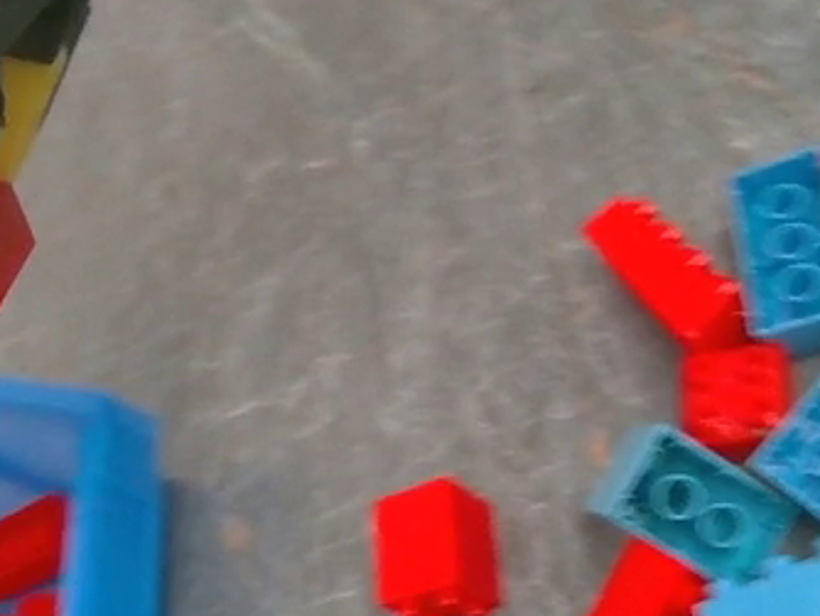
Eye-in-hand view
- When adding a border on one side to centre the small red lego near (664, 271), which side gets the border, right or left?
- Right
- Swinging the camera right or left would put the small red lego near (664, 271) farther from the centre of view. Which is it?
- Left
